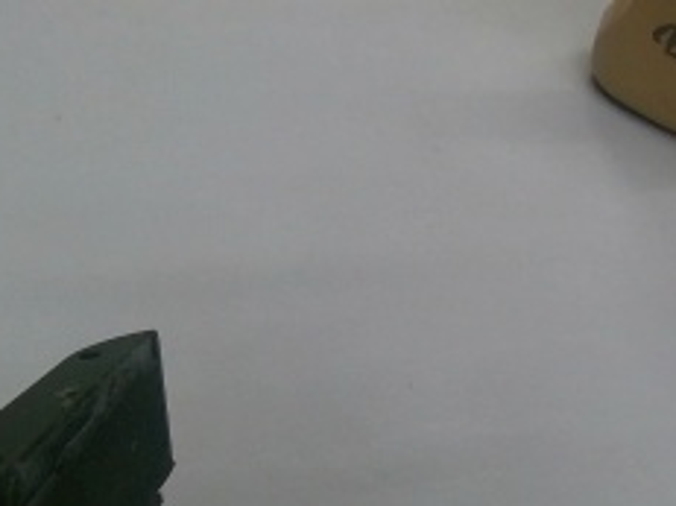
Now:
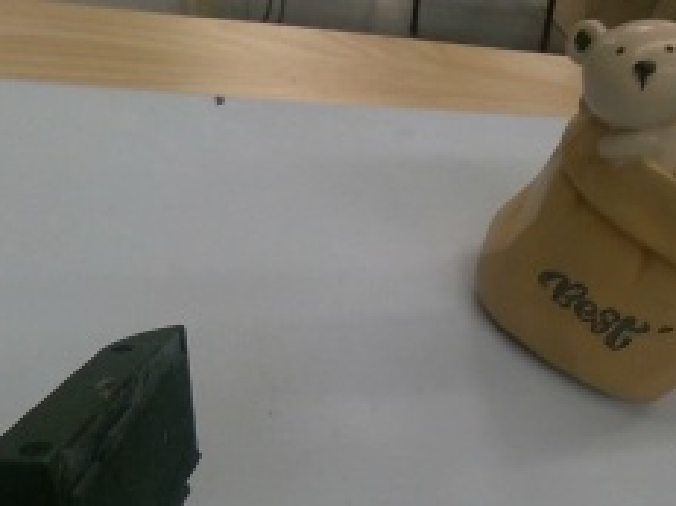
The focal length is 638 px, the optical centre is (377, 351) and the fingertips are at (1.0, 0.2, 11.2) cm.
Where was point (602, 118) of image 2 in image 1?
out of view
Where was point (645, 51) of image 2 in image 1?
out of view
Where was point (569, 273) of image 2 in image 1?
out of view
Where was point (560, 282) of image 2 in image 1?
[672, 33]
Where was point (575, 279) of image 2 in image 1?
out of view
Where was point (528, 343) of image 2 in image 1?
[641, 106]
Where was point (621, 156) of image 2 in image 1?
out of view
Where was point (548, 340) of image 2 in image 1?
[660, 97]
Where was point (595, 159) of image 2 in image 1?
out of view
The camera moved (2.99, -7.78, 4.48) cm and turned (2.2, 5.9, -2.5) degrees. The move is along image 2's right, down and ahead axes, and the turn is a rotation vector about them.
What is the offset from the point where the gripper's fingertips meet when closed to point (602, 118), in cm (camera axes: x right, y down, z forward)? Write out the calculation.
Match in image 1: out of view, so can't triangulate
Estimated depth: about 15.9 cm
Right of the camera = (x - centre x) * depth / focal length = (602 - 377) * 15.9 / 638 = 5.6 cm
Down from the camera = (y - centre y) * depth / focal length = (118 - 351) * 15.9 / 638 = -5.8 cm
From the fingertips = (right, down, depth) - fingertips = (5.6, -5.8, 15.9) - (1.0, 0.2, 11.2) = (4.6, -6.0, 4.7) cm
Between the fingers? no
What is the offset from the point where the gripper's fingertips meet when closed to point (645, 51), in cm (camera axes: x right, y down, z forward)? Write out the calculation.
Match in image 1: out of view, so can't triangulate
Estimated depth: about 14.4 cm
Right of the camera = (x - centre x) * depth / focal length = (645 - 377) * 14.4 / 638 = 6.0 cm
Down from the camera = (y - centre y) * depth / focal length = (51 - 351) * 14.4 / 638 = -6.8 cm
From the fingertips = (right, down, depth) - fingertips = (6.0, -6.8, 14.4) - (1.0, 0.2, 11.2) = (5.0, -7.0, 3.2) cm
Between the fingers? no
